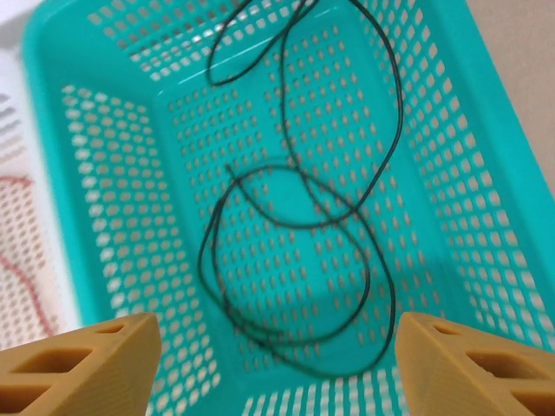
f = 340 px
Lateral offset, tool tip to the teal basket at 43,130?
Left by 6.3 inches

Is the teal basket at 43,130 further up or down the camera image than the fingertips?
Up

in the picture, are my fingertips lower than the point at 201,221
Yes

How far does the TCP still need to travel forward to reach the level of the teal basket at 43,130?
6.2 inches

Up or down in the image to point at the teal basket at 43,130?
Up

